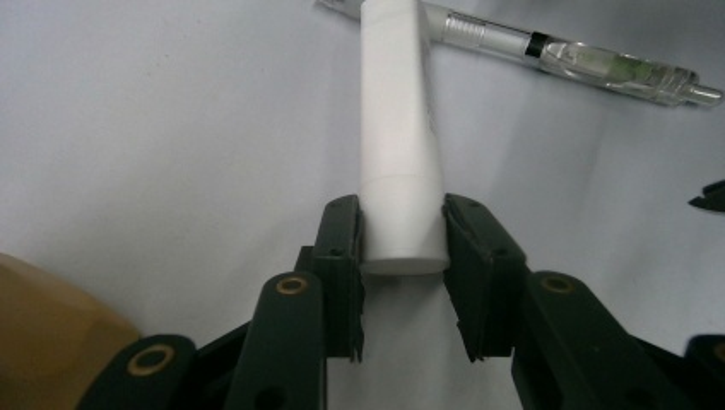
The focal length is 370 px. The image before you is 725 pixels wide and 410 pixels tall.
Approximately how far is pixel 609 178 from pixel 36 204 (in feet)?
0.617

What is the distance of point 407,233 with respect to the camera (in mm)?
80

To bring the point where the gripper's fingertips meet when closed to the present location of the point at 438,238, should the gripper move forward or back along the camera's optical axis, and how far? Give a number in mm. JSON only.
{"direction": "back", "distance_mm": 30}

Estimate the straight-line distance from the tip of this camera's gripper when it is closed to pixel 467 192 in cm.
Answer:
2.7

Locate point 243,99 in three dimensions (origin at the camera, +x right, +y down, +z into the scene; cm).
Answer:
(-4.2, -3.8, 13.3)

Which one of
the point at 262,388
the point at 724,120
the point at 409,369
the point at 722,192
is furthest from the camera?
the point at 724,120

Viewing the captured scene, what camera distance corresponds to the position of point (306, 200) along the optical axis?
0.392ft

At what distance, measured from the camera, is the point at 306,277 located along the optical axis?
67 mm

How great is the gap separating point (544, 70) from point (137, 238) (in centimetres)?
15.1

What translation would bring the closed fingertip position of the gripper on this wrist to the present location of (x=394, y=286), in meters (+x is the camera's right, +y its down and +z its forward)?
(-0.001, 0.018, -0.003)

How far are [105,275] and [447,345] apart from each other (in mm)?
105

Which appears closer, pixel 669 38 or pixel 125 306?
pixel 125 306

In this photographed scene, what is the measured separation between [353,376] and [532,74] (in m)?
0.119

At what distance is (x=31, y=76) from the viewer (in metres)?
0.138

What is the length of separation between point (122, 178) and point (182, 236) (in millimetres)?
31

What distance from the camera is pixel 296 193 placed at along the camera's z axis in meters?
0.120

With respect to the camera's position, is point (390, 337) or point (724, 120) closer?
point (390, 337)

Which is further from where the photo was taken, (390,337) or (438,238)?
(390,337)

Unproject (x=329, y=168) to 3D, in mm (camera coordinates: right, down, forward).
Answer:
(-11, -12, 123)

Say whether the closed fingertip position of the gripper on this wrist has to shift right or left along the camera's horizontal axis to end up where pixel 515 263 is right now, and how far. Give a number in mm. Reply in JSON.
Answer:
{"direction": "right", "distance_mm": 17}

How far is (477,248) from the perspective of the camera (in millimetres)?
71

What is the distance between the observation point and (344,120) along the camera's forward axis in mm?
129

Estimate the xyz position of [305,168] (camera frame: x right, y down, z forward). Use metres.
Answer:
(-0.018, -0.012, 0.123)

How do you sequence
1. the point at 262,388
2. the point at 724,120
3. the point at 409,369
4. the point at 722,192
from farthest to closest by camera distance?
the point at 724,120
the point at 409,369
the point at 722,192
the point at 262,388

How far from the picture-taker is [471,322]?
0.247 feet

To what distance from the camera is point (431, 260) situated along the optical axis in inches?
3.19

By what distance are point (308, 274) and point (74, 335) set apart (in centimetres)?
5.9
